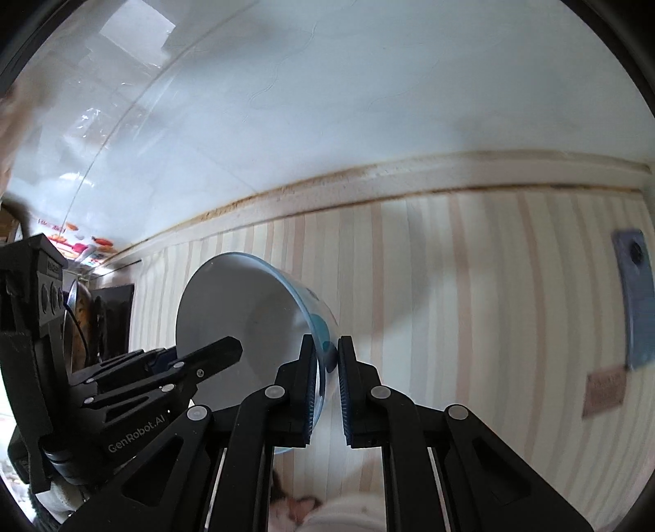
Query: Range to pixel <122, 329>? (in cm) Leave out the unit.
Result: 47.4
Query: Pixel <474, 148> to pixel <427, 391>, how far? (in cm) Leave out the unit.
Result: 22.5
Query: Between pixel <309, 244> and pixel <248, 452>, how far is it? (in cm) Leave out the unit.
Result: 25.0
Query: For this image, determine the depth of pixel <383, 336>. (in cm) Leave out the unit.
Result: 22.9
Query: Next, the distance between pixel <235, 187> and pixel <122, 329>. (in cm) Leave out the unit.
Result: 52.2
